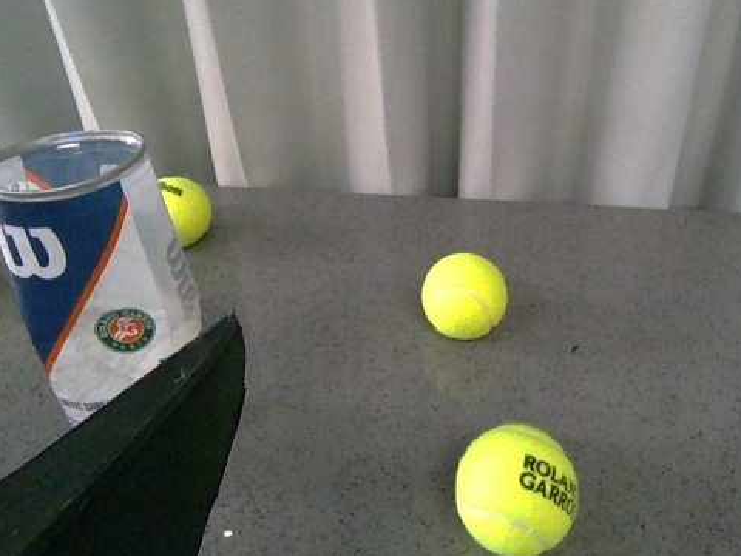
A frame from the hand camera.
Operator: How far should you strafe to line up with the can?
Robot: 18.3 centimetres to the left.
